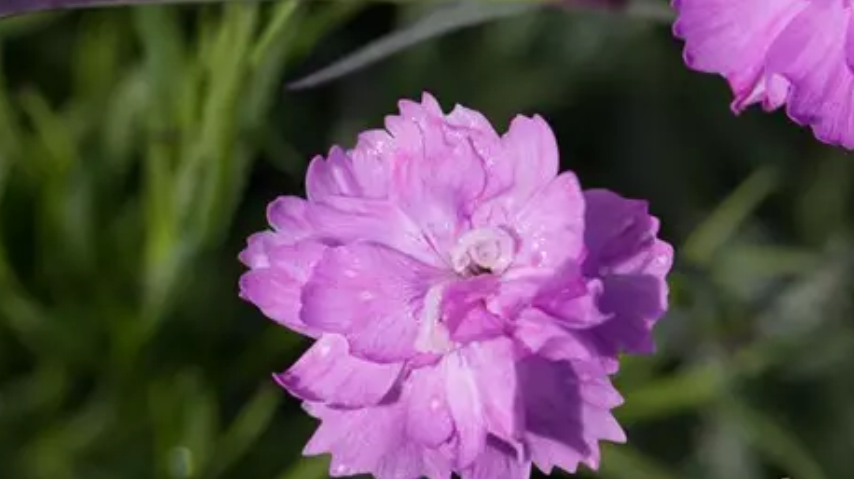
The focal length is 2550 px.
Actual length of the grass blade at <411, 38>, please.
(a) 2.0 cm (b) 4.1 cm (c) 0.9 cm
(a)
Estimate the distance that separates the grass blade at <411, 38> and the flower petal at <739, 10>.
(a) 10.8 cm (b) 2.7 cm (c) 1.4 cm (d) 5.5 cm
(b)
